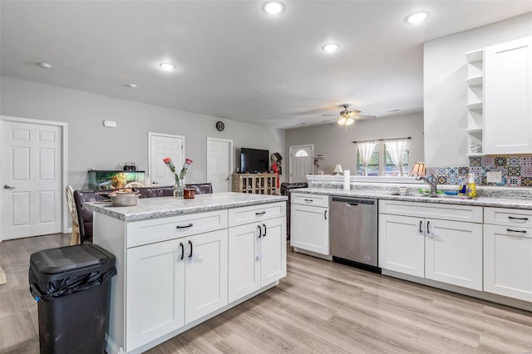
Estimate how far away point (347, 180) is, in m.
3.750
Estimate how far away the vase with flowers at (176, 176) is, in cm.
254.5
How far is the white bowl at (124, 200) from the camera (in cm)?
188.1
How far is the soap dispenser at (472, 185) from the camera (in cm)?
266.4
